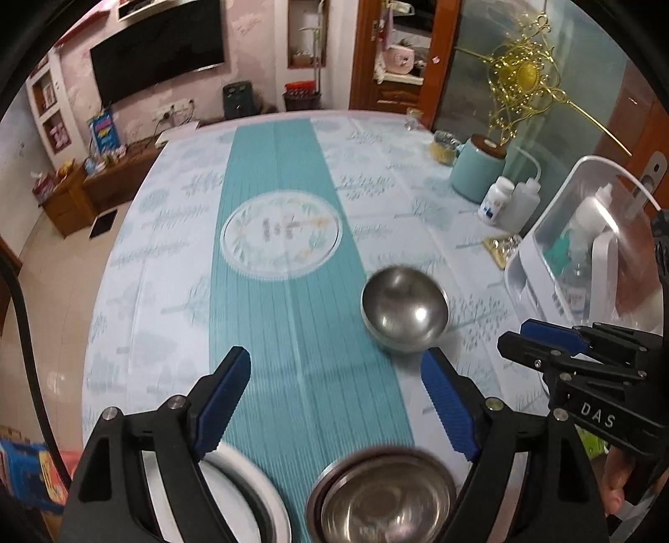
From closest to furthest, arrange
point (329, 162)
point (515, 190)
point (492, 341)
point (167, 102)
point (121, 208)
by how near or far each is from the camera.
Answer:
point (492, 341) < point (515, 190) < point (329, 162) < point (167, 102) < point (121, 208)

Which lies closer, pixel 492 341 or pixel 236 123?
pixel 492 341

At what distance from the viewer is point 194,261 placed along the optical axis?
376 mm

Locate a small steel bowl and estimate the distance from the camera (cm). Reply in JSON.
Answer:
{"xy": [404, 311], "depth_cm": 31.5}

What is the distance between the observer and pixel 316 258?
38.9cm

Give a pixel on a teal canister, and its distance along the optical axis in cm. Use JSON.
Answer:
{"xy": [477, 171], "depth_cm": 44.7}

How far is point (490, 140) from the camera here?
42.7cm

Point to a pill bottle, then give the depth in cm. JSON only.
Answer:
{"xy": [496, 201], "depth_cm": 41.8}

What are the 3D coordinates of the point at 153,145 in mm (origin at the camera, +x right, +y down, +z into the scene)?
(-1376, -1048, 1392)

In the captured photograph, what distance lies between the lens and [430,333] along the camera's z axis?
29.0 centimetres

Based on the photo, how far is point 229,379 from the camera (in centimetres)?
9.5

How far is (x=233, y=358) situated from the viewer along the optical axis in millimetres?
105

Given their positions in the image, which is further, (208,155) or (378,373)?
(208,155)

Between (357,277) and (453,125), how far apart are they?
2.123 feet

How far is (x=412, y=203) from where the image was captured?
47.9 centimetres

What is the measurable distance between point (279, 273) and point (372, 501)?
0.317 m

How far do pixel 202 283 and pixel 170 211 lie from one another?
0.223m

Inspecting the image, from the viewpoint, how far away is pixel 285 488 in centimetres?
21.6

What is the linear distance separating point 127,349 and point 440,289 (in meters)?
0.452

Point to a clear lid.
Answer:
(586, 259)

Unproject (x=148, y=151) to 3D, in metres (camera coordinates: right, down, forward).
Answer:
(-1.370, -0.974, 1.350)
